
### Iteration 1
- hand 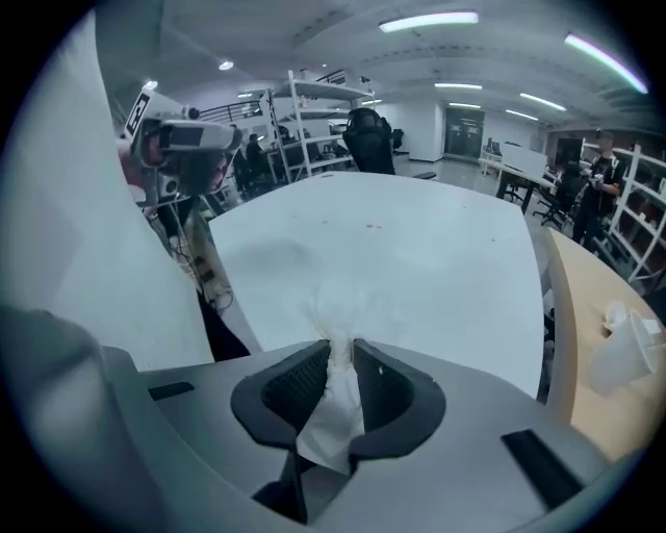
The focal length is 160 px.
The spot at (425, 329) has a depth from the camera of 121 millimeters.
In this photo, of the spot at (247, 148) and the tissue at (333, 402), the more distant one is the spot at (247, 148).
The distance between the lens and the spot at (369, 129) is 781 millimeters.

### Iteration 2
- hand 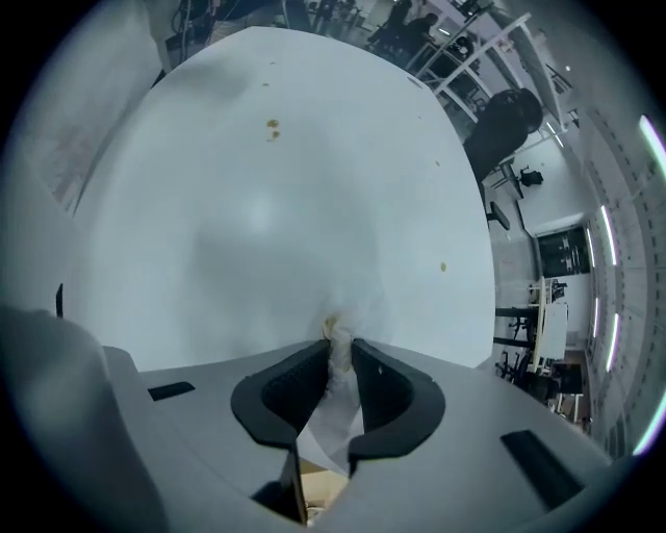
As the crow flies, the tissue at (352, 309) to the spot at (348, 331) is 20 millimeters.
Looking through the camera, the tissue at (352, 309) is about 119 millimeters away.

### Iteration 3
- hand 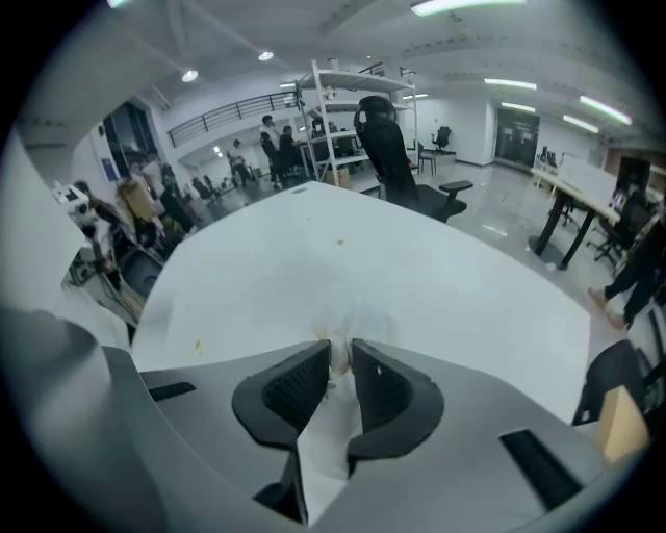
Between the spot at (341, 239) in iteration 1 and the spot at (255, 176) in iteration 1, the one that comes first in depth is the spot at (341, 239) in iteration 1.

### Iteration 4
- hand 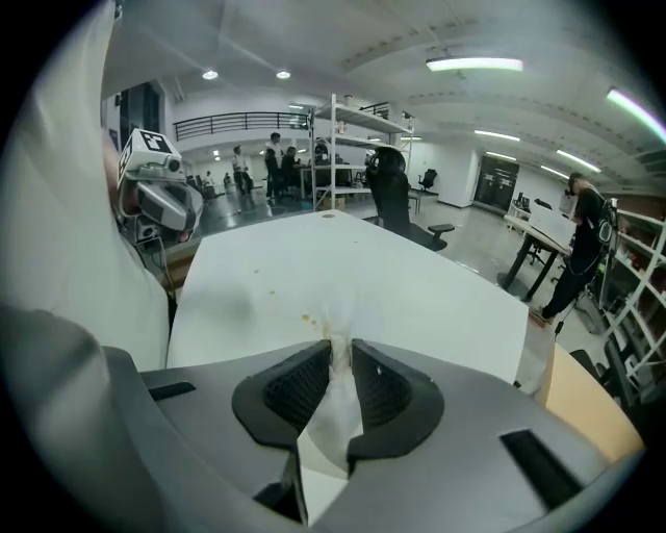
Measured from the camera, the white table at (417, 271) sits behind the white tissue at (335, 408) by 201 millimeters.
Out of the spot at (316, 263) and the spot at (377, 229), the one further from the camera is the spot at (377, 229).

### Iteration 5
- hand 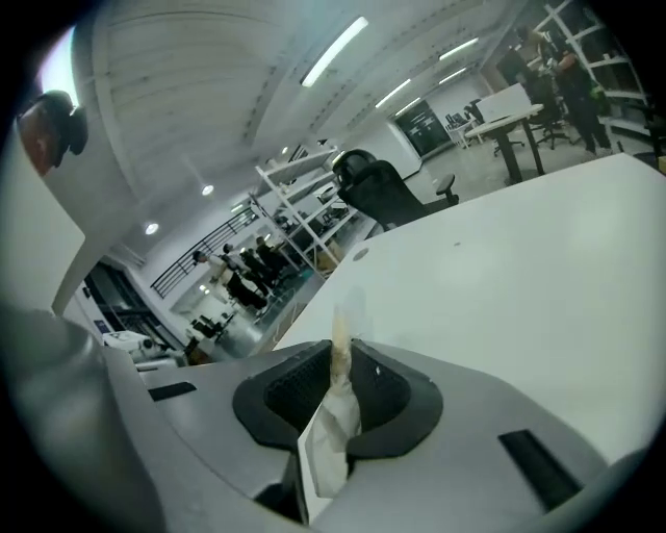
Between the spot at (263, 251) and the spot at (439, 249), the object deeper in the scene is the spot at (263, 251).

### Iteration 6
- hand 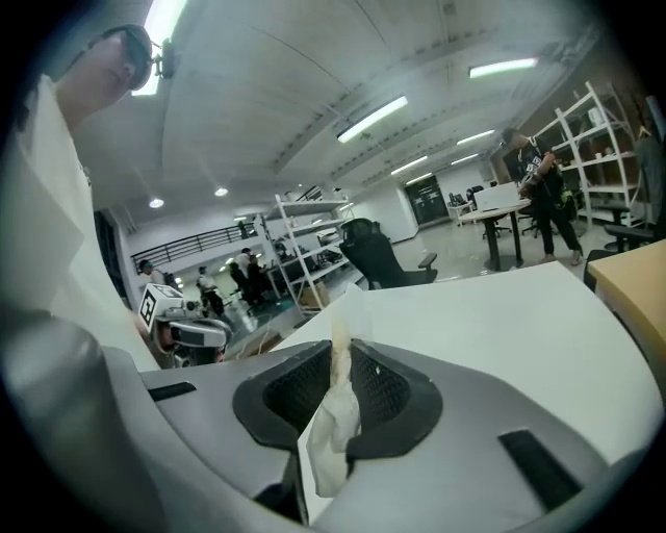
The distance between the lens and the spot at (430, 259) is 1113 millimeters.
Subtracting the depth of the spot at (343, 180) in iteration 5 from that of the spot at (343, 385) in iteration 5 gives -739 millimeters.
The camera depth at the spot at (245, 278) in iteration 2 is 95 millimeters.
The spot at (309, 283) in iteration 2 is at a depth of 110 millimeters.
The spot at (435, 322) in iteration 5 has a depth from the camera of 160 millimeters.
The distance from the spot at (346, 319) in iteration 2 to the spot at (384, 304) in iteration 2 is 35 millimeters.
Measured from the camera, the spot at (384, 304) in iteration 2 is 128 millimeters away.
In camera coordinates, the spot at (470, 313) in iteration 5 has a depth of 135 millimeters.
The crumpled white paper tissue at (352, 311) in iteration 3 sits 137 millimeters from the camera.
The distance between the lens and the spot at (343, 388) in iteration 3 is 103 millimeters.
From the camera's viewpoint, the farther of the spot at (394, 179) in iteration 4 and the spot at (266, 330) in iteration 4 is the spot at (394, 179) in iteration 4.
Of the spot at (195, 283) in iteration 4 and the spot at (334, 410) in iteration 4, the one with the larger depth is the spot at (195, 283) in iteration 4.
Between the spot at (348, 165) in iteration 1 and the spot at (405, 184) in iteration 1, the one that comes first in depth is the spot at (405, 184) in iteration 1.
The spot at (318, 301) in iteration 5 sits 415 millimeters from the camera.
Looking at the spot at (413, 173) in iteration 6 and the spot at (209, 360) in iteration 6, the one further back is the spot at (413, 173) in iteration 6.
